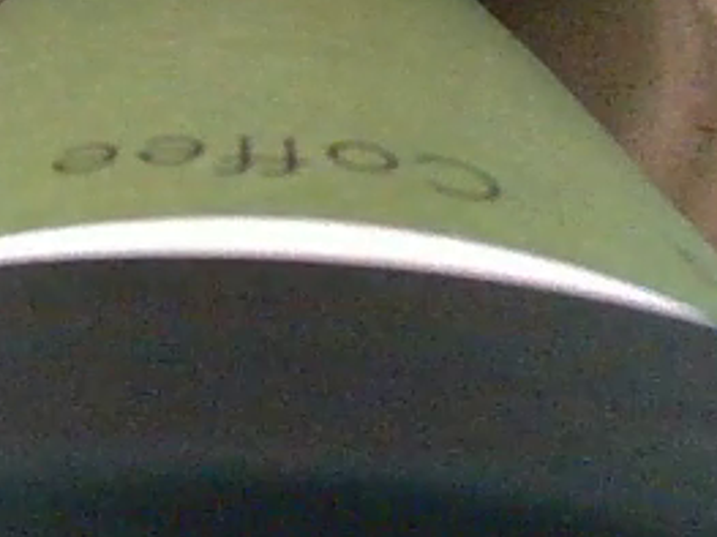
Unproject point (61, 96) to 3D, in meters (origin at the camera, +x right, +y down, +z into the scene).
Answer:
(-0.019, -0.011, 0.068)

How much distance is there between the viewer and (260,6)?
81 millimetres

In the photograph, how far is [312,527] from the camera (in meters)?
0.040

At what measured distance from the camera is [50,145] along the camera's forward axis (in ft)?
0.201

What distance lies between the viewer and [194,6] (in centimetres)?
8.2

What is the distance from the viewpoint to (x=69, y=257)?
4.9 centimetres

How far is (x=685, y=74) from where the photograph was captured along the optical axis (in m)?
0.117

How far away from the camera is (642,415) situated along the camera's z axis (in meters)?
0.046

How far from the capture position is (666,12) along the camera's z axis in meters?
0.113

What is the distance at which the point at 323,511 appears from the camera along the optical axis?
41 mm

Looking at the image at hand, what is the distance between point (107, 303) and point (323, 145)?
19 mm

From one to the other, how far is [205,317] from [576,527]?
0.017 metres

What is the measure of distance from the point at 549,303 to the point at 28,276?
2.4 cm

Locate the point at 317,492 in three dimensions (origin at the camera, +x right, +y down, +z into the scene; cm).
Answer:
(-0.2, 0.8, 4.1)

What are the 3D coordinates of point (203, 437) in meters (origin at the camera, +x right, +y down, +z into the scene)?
(-0.006, 0.006, 0.041)
